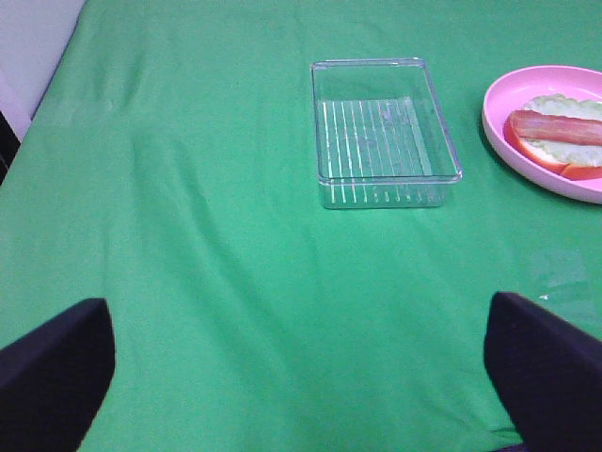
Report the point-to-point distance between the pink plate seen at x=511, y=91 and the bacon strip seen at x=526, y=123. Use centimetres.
7.8
